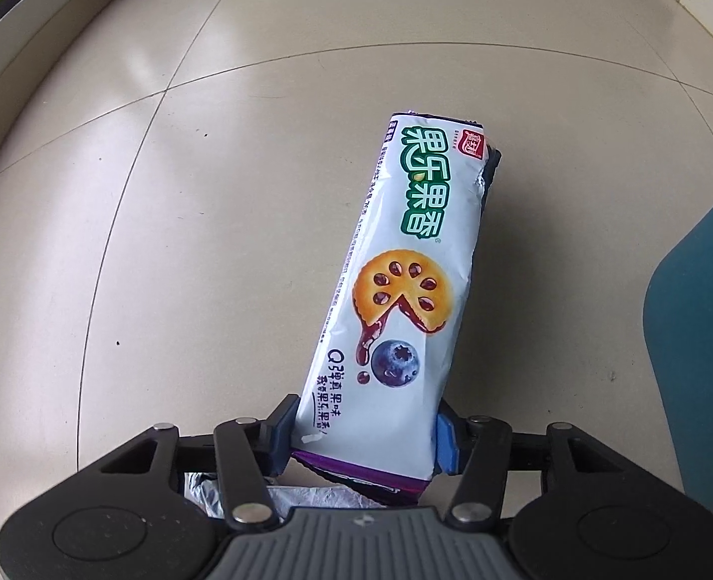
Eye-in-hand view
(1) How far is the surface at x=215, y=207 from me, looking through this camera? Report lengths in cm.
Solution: 25.4 centimeters
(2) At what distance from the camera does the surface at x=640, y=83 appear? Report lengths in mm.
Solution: 261 millimeters
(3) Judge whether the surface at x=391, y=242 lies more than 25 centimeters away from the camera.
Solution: No
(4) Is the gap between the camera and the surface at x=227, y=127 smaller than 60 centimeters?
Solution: Yes
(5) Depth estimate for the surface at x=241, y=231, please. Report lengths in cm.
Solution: 24.4 centimeters
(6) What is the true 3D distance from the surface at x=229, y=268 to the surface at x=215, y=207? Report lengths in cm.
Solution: 5.3 centimeters
